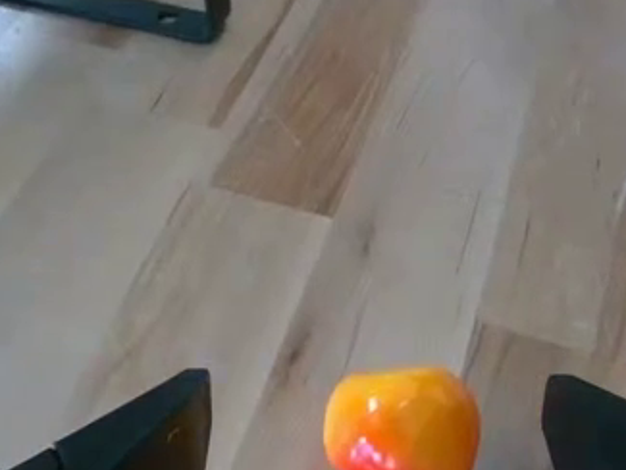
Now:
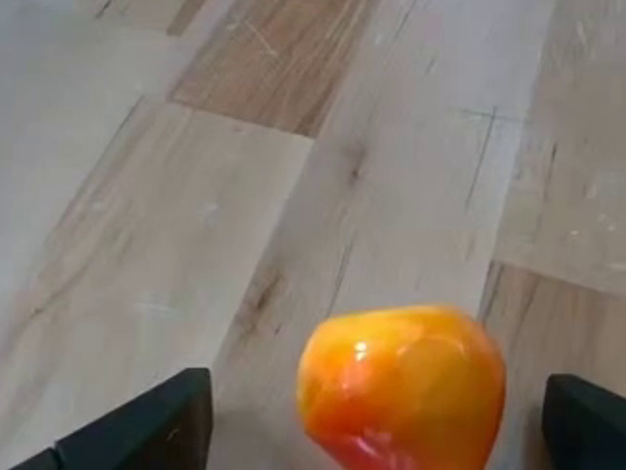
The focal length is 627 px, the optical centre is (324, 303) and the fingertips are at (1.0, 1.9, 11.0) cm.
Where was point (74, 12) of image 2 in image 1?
[132, 108]
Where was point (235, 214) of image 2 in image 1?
[270, 283]
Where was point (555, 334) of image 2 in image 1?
[525, 381]
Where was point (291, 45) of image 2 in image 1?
[312, 135]
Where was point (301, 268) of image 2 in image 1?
[324, 327]
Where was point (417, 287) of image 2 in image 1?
[416, 343]
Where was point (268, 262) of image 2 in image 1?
[298, 323]
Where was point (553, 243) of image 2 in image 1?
[525, 306]
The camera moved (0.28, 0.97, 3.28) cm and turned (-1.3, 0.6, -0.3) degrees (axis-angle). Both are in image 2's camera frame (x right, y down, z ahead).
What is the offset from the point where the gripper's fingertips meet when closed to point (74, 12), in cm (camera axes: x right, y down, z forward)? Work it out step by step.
In image 1: (132, 108)
Lens distortion: small
Corrected for the turn = (132, 108) rotated by (1.3, -0.6, 0.3) degrees = (124, 91)
Shift in y = 91 - 12 = 79 px
Pixels from centre = 91 - 303 = -212 px
Depth = (focal length * move down - pixels from centre * move ahead) / shift = (627 * 0.97 - (-212) * 3.28) / 79 = (608.19 - (-695.36)) / 79 = 1303.55 / 79 = 16.5 cm
Right of the camera ~ -6.7 cm
Down from the camera ~ -7.8 cm
From the fingertips = (right, down, depth) - fingertips = (-6.7, -7.8, 16.5) - (1.0, 1.9, 11.0) = (-7.7, -9.7, 5.5) cm
Is that point where the fingertips would close? no
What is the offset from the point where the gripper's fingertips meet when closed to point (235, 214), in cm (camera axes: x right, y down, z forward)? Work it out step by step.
In image 1: (270, 283)
Lens distortion: small
Corrected for the turn = (270, 283) rotated by (1.3, -0.6, 0.3) degrees = (263, 268)
Shift in y = 268 - 214 = 54 px
Pixels from centre = 268 - 303 = -35 px
Depth = (focal length * move down - pixels from centre * move ahead) / shift = (627 * 0.97 - (-35) * 3.28) / 54 = (608.19 - (-114.8)) / 54 = 722.99 / 54 = 13.4 cm
Right of the camera = (x - centre x) * depth / focal length = (235 - 324) * 13.4 / 627 = -1.9 cm
Down from the camera = (y - centre y) * depth / focal length = (214 - 303) * 13.4 / 627 = -1.9 cm
From the fingertips = (right, down, depth) - fingertips = (-1.9, -1.9, 13.4) - (1.0, 1.9, 11.0) = (-2.9, -3.8, 2.4) cm
Is that point where the fingertips would close? no
